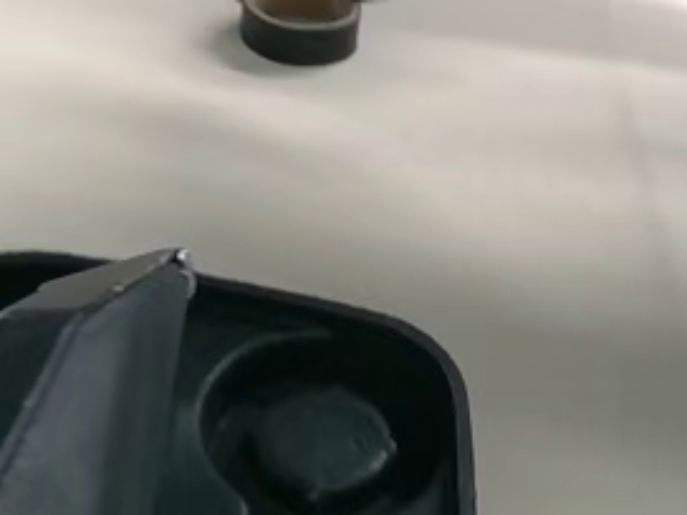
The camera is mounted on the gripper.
- Tell me how far into the scene the spot at pixel (402, 155) sits, measured from the camera. Use a full sentence.
- The image puts the spot at pixel (402, 155) at a depth of 36.2 centimetres.
- What's the as-the-crow-flies distance from the spot at pixel (173, 175) to the spot at pixel (226, 405)? Use a full sentence.
- Between the spot at pixel (173, 175) and the spot at pixel (226, 405), the distance is 11.9 centimetres.
- how far past the spot at pixel (251, 485) is the spot at pixel (173, 175), depth-wise
Use a full sentence.
- From the viewpoint, the spot at pixel (173, 175) is farther than the spot at pixel (251, 485) by approximately 11.0 centimetres.
- Which would the camera see as farther away: the spot at pixel (226, 405) or the spot at pixel (286, 137)? Use a full sentence.
- Comparing the spot at pixel (226, 405) with the spot at pixel (286, 137), the object at greater depth is the spot at pixel (286, 137).
- Length of the straight line joining the spot at pixel (589, 165) and the spot at pixel (594, 160)? Use a full sentence.
- The spot at pixel (589, 165) and the spot at pixel (594, 160) sit about 0.5 centimetres from each other.
- Quick check: how far is the spot at pixel (402, 155) from the spot at pixel (251, 485)? Use a full sentence.
- Taking depth into account, the spot at pixel (402, 155) and the spot at pixel (251, 485) are 16.6 centimetres apart.
